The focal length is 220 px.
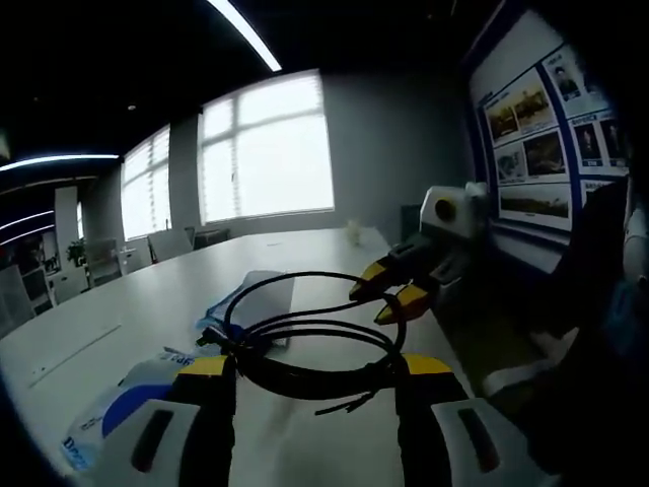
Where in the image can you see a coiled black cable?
(304,351)

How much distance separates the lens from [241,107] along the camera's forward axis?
2.19 meters

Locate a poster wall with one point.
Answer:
[548, 132]

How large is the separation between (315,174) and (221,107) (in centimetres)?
182.5

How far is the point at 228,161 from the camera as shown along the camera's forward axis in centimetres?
239.1

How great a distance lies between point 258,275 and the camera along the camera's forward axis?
13.38 inches

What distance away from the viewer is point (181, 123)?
7.791ft

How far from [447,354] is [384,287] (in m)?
0.11

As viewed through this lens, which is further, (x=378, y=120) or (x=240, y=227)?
(x=240, y=227)

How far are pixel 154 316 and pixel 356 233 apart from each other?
2.809 ft

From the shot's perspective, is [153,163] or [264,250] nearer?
[264,250]

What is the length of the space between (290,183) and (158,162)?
264.4 cm

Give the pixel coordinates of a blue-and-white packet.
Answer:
[127, 402]

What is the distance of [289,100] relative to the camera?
80.87 inches

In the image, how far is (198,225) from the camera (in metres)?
2.65

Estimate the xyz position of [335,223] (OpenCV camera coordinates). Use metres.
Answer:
(0.153, -0.357, 2.206)

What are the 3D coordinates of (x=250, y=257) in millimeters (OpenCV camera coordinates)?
(-292, -4, 873)

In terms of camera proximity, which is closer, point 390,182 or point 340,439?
point 340,439

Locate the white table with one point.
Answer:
(304, 250)

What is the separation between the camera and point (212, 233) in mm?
2277

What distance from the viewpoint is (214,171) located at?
2.47 m
